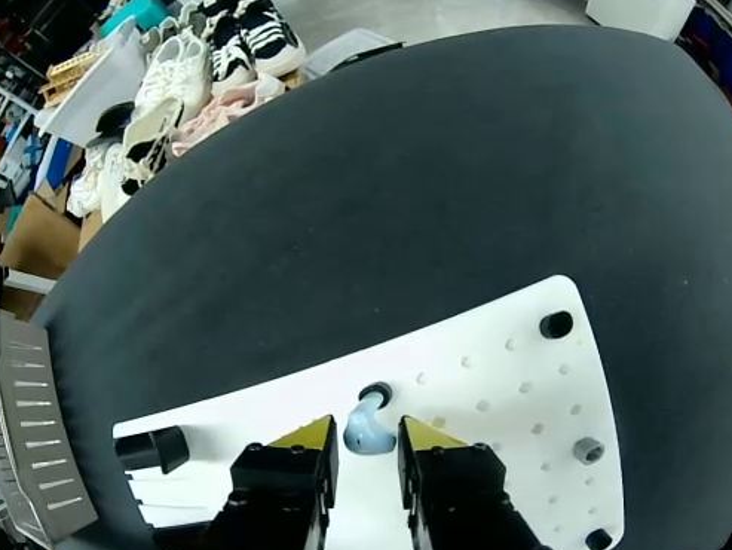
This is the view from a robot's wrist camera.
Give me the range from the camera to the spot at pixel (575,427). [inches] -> 4.1 in.
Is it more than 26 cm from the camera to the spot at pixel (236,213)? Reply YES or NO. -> NO.
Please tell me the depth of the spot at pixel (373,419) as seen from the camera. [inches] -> 3.5 in.
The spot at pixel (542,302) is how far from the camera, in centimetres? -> 12.0 cm.
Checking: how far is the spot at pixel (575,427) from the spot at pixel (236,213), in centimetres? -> 20.7 cm.
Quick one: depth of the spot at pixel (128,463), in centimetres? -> 11.5 cm.
